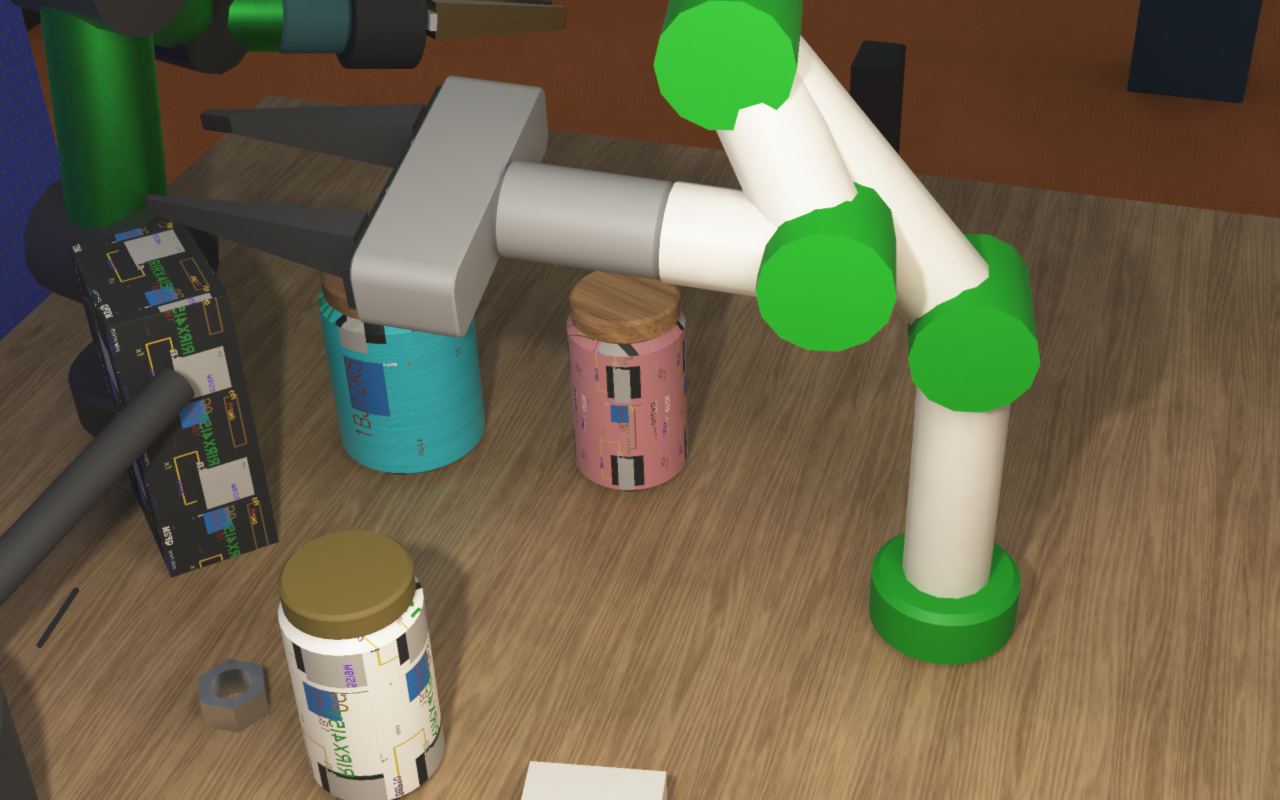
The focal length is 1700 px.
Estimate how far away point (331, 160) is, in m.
1.343
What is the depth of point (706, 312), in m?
1.150
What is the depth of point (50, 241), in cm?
99.4
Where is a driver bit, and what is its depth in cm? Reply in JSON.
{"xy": [57, 617], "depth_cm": 92.2}
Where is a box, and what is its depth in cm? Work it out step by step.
Position in the image: (192, 336)
Endpoints: (136, 229), (225, 559)
Span in the image = sqrt((225 - 136)^2 + (559 - 229)^2) = 342 px
Real span: about 19.0 cm
Depth = focal length * real span / span in the image = 1700 * 19.0 / 342 = 94.4 cm
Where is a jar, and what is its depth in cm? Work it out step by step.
Position in the image: (361, 665)
Endpoints: (291, 676), (431, 656)
Span in the image = sqrt((431 - 291)^2 + (676 - 656)^2) = 141 px
Real span: about 6.3 cm
Depth = focal length * real span / span in the image = 1700 * 6.3 / 141 = 76.0 cm
